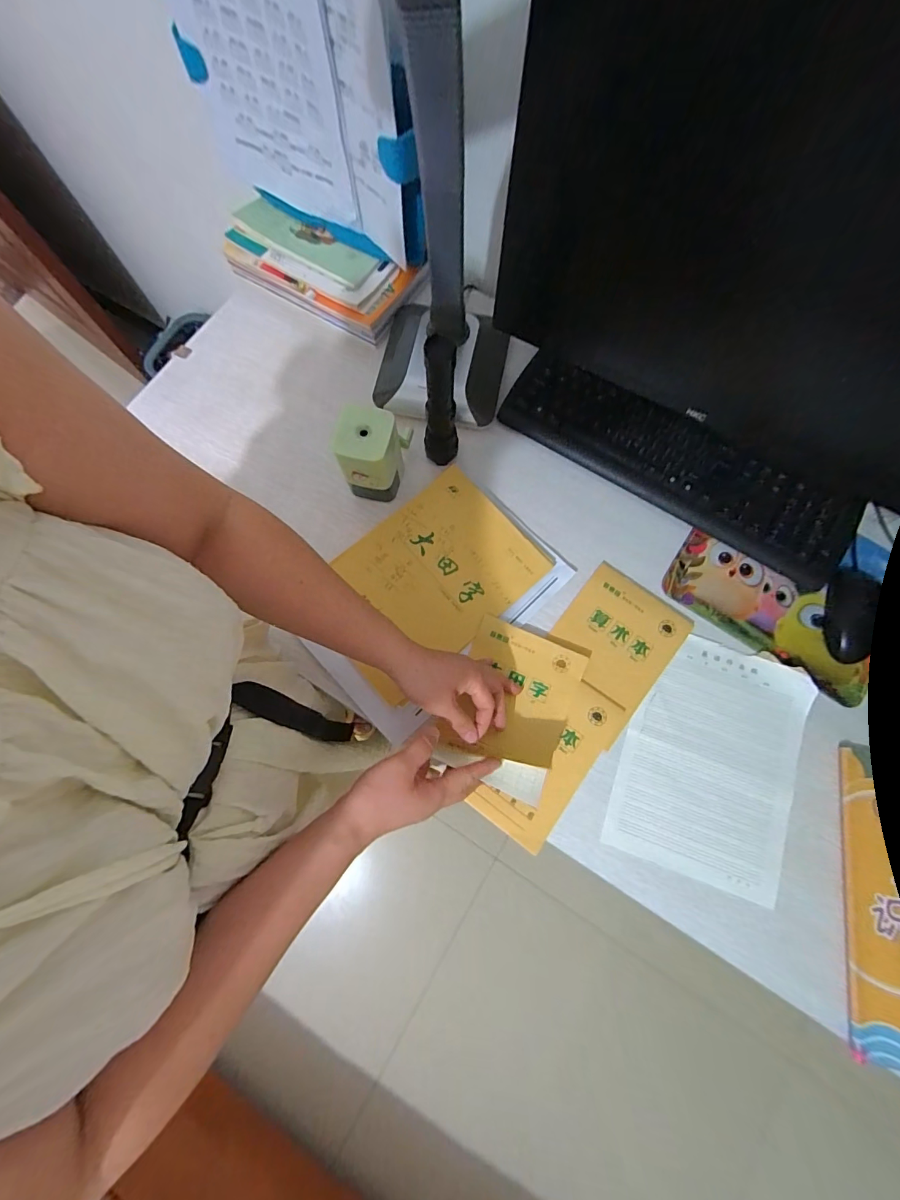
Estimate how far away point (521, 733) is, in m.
0.448
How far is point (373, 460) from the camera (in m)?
0.489
